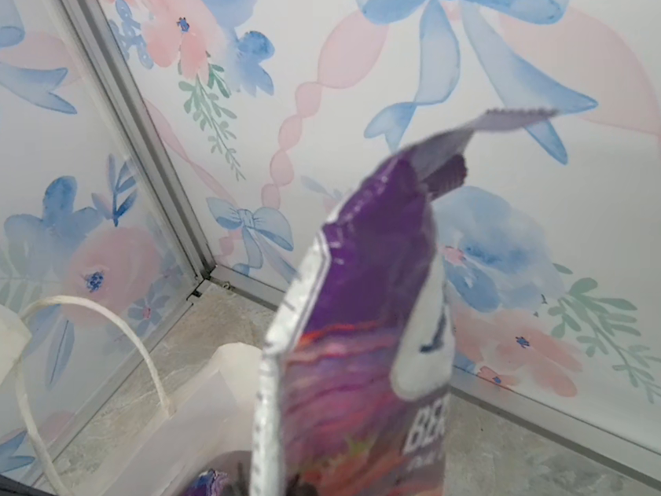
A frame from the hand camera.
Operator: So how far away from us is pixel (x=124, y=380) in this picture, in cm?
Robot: Looks like 64.1 cm.
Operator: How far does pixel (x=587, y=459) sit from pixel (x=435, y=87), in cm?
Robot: Estimated: 32.7 cm.
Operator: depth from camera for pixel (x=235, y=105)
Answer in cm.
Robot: Estimated at 52.7 cm.
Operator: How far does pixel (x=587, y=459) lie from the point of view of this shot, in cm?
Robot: 48.9 cm or so.
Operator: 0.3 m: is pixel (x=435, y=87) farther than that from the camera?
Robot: yes
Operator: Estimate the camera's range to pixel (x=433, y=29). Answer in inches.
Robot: I'd say 14.2 in.
